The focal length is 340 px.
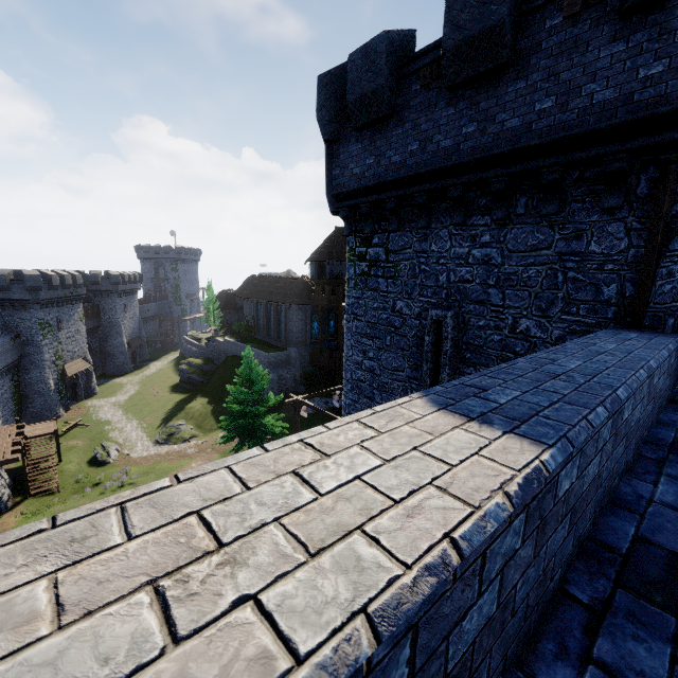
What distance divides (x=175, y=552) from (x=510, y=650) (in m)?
1.62

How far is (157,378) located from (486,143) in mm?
60854

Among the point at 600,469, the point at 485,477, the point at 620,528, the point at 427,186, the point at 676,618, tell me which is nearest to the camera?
the point at 485,477

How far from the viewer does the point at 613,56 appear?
5.52 meters

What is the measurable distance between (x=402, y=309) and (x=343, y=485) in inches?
351

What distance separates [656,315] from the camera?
18.6 feet

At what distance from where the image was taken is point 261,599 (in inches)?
33.9

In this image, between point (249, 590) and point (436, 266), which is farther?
point (436, 266)

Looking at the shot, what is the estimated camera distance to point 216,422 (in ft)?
130

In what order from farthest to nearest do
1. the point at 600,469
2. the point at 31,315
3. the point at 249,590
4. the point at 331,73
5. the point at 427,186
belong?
the point at 31,315 > the point at 331,73 > the point at 427,186 > the point at 600,469 > the point at 249,590

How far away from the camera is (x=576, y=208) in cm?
651

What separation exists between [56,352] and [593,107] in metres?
53.1

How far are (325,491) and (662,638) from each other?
2.06m

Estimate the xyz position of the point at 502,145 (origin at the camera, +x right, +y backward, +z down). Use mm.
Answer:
(3355, -6949, -3963)

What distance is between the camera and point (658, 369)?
373 cm

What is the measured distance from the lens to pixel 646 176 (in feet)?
18.8

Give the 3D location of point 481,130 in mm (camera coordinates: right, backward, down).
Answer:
(3042, -7238, -4445)

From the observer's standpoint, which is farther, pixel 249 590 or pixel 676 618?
pixel 676 618

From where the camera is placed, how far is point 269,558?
98 centimetres

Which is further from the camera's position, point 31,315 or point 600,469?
point 31,315

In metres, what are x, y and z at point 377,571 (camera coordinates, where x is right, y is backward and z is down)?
(0.11, -0.95, 0.65)

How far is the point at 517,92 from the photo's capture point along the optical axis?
6.64 metres

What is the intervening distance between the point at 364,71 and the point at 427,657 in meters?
11.1
